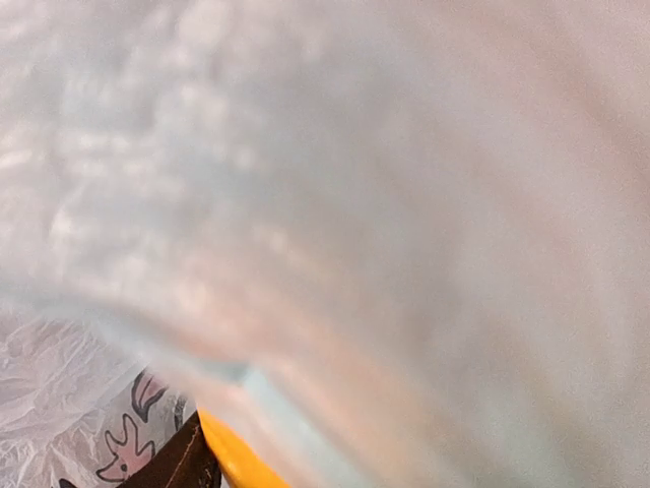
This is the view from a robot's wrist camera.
| the spot at <100, 437> → the spot at <200, 425> length (cm) | 17.7 |
| 3D distance between the spot at <160, 422> and the spot at <110, 405> (cm) | 4.5 |
| depth reading for the spot at <200, 425> (cm) | 7.6 |
| the spot at <99, 461> range from camera (cm) | 16.9 |
| depth at the spot at <160, 422> (cm) | 18.0 |
| d(the spot at <99, 461>, the spot at <123, 464>) (cm) | 2.1 |
